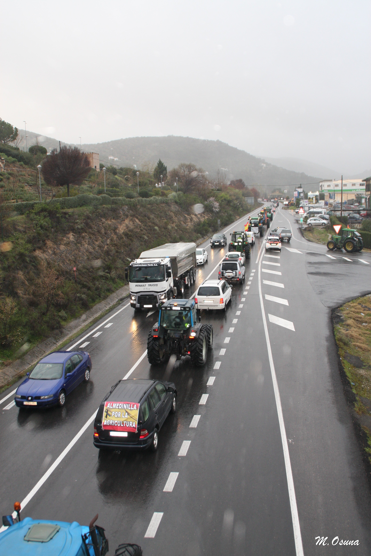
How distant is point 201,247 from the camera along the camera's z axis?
163ft

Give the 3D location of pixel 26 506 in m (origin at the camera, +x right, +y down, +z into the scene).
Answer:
(-3.42, 4.90, 7.96)

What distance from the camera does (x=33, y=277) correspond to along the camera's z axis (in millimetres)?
23938

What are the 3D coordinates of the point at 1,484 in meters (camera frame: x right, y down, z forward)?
(-4.34, 4.89, 8.77)

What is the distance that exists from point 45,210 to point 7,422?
24674mm

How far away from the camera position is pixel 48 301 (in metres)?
20.9

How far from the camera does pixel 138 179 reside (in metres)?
68.9

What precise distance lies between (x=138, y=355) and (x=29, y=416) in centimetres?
558

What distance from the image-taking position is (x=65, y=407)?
491 inches

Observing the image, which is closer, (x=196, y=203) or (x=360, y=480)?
(x=360, y=480)

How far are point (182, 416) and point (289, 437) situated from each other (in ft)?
10.3

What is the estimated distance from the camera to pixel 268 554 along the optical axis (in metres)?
6.44

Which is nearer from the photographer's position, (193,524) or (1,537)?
(1,537)

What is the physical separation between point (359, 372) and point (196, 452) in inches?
314

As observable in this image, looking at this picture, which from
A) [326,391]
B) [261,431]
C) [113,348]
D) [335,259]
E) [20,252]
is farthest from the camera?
[335,259]

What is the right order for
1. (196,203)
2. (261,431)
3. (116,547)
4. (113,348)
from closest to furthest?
(116,547)
(261,431)
(113,348)
(196,203)

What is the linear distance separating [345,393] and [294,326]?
7078 mm

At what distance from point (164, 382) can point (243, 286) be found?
716 inches

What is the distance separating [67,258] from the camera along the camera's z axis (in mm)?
30297

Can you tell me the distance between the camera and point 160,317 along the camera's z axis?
14969mm

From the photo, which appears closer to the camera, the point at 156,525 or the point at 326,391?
the point at 156,525

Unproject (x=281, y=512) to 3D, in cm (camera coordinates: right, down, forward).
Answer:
(190, 466, 736)

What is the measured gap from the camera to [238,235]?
43.1 metres
